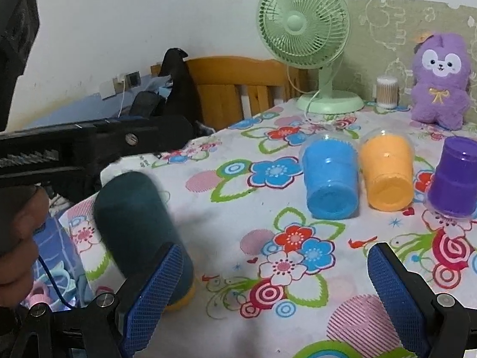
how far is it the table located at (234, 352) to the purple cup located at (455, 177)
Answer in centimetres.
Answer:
About 26.9 cm
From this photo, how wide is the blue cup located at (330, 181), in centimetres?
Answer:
About 5.9 cm
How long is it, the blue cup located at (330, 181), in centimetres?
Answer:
About 9.2 cm
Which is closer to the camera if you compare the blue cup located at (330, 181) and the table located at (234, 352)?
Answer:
The table
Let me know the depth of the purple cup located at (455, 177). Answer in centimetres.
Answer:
About 23.4 cm
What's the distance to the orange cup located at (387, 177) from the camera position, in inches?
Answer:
About 9.9 in
